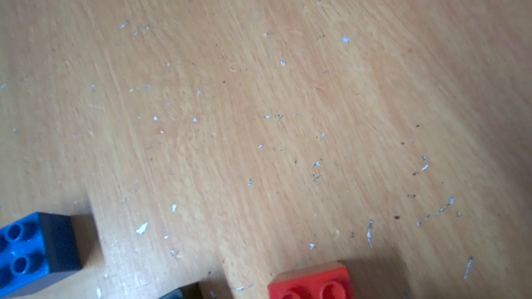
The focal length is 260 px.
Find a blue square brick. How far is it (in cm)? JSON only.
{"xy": [30, 256], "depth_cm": 12.0}
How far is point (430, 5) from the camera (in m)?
0.159
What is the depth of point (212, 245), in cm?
13.7
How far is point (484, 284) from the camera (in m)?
0.124
